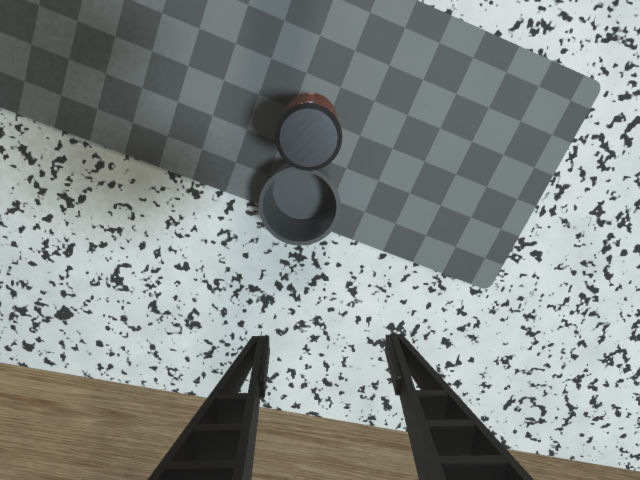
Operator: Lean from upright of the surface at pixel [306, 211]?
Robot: ~90 deg
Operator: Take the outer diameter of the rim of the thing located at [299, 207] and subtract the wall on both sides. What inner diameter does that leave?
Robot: ~70 mm
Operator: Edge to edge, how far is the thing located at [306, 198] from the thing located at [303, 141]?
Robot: ~10 mm
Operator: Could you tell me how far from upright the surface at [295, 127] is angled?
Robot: ~90 deg
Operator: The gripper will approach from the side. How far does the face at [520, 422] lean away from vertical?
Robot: ~90 deg
